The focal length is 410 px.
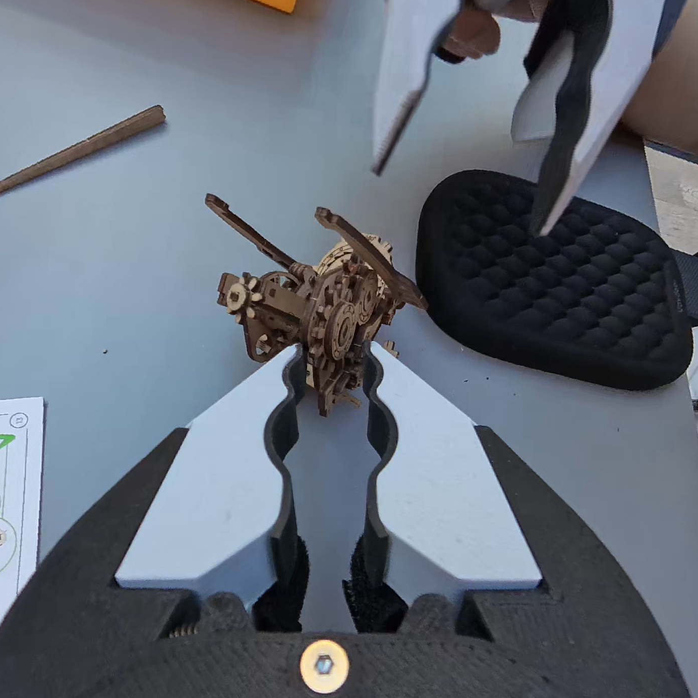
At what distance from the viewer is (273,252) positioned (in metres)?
0.16

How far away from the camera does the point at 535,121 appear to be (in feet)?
0.61

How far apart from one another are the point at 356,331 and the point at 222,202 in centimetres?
7.0

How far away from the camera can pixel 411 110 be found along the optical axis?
143 mm

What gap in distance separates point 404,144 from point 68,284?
0.22 metres

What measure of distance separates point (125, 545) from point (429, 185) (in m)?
0.27

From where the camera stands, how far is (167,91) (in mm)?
252

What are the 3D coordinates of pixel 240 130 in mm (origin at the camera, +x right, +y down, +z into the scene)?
(-66, -129, 255)

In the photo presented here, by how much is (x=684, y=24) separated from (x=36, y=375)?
1.410 ft

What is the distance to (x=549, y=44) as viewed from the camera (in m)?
0.18

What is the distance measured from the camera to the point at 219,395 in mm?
187

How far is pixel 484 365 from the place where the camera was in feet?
0.77

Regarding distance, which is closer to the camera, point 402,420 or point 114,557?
point 114,557

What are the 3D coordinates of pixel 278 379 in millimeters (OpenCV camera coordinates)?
(-20, 9, 111)

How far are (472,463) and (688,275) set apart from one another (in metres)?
0.58

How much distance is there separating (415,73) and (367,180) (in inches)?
5.10

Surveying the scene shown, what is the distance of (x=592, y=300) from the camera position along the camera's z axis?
0.820 ft

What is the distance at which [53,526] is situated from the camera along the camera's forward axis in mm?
149

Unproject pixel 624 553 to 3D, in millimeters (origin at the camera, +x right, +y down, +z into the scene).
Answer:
(144, 108, 209)
